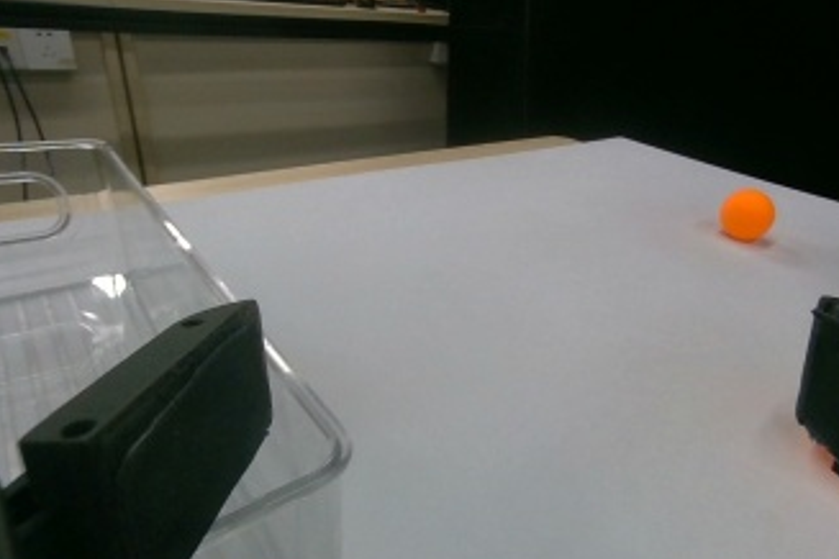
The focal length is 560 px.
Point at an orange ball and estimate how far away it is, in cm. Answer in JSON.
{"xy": [747, 214], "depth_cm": 42.4}
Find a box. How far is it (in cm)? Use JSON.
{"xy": [70, 273], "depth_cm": 28.5}
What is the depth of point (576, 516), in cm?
19.1
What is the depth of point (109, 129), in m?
1.297
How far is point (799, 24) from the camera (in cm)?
81.6
